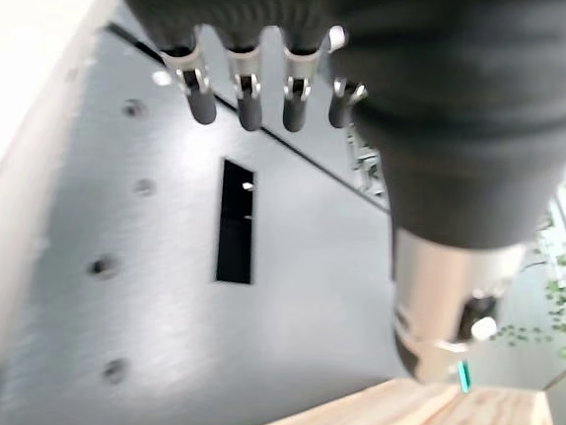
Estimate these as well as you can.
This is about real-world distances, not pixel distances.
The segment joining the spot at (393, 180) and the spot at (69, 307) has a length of 0.158 metres.
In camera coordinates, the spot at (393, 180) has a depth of 0.062 metres.
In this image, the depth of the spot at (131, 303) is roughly 0.167 metres.
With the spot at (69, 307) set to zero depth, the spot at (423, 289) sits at -0.077 metres.
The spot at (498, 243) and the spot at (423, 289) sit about 0.019 metres from each other.
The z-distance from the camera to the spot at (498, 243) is 0.058 metres.
